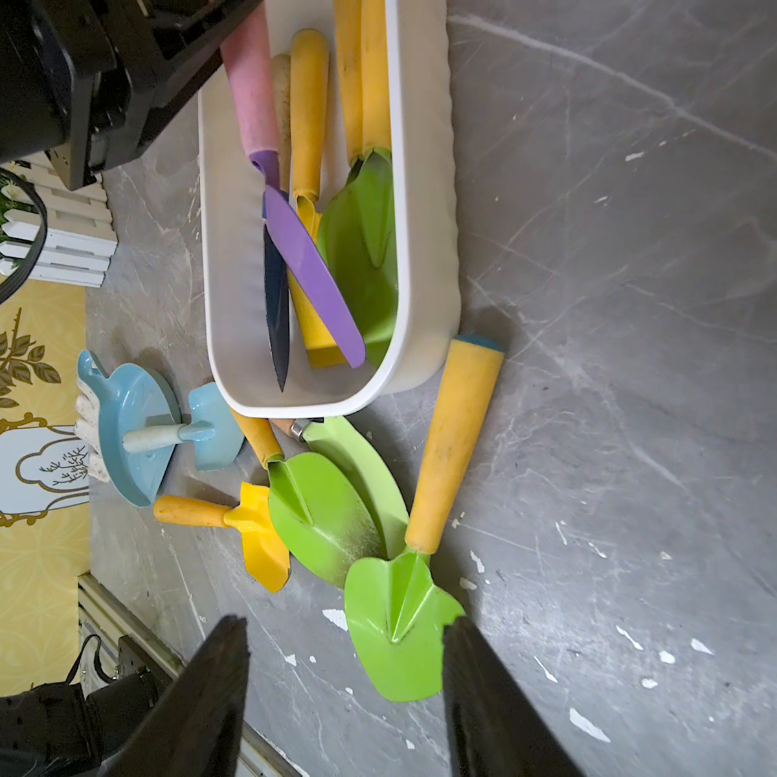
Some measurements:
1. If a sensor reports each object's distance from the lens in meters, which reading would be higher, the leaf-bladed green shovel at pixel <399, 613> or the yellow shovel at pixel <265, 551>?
The yellow shovel
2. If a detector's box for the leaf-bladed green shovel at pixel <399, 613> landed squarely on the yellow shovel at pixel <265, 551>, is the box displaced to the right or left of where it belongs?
Left
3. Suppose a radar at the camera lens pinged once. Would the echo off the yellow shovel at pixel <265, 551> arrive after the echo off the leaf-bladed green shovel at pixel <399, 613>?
Yes
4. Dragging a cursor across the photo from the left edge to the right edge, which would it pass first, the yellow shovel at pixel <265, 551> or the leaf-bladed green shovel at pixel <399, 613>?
The yellow shovel
